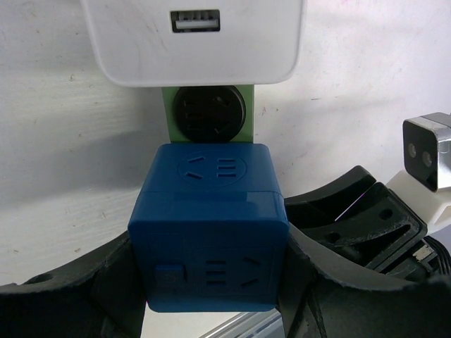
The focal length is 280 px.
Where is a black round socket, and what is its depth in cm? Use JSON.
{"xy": [208, 113], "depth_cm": 13.8}
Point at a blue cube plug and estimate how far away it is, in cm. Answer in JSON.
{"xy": [208, 224], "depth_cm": 9.6}
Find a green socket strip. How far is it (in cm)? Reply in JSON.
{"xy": [244, 135], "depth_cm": 14.9}
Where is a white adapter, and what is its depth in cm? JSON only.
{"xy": [151, 42], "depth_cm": 8.9}
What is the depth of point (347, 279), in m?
0.064
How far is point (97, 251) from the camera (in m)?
0.094
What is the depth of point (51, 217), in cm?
16.5
